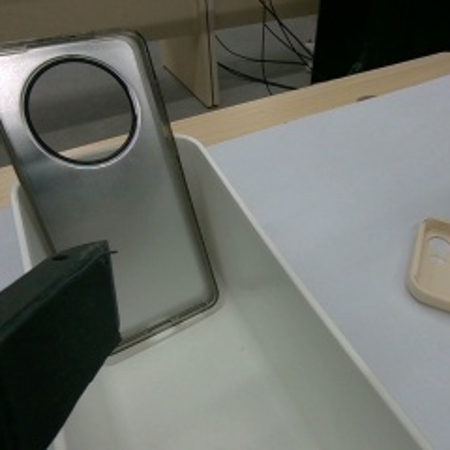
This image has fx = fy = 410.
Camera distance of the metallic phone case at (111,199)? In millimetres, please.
217 millimetres.

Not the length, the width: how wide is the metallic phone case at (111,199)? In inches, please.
Somewhere near 3.0 inches.

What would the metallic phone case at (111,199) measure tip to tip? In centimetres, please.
I'd say 16.3 centimetres.

